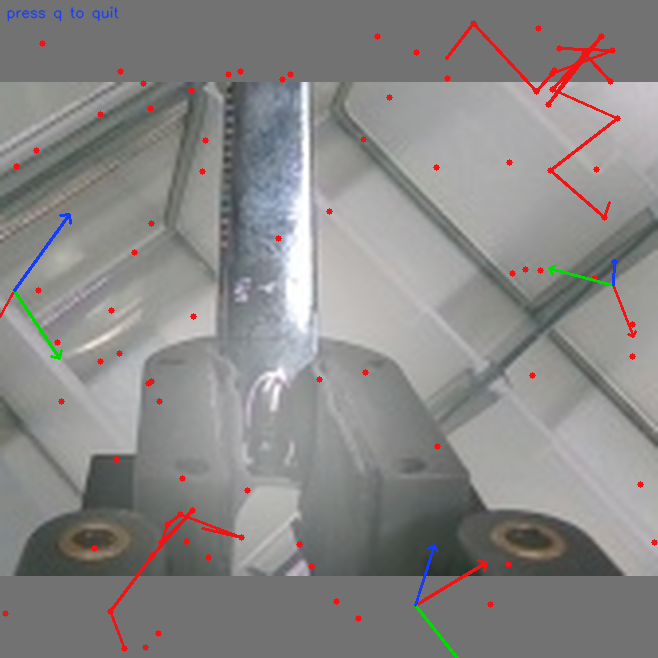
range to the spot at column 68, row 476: 14 centimetres
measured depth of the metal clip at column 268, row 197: 11 centimetres
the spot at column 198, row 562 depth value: 7 centimetres
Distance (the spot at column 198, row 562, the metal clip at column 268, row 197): 5 centimetres
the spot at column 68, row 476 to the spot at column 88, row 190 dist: 6 centimetres
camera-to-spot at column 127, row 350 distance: 16 centimetres
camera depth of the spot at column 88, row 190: 17 centimetres
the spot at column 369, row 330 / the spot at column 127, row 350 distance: 5 centimetres
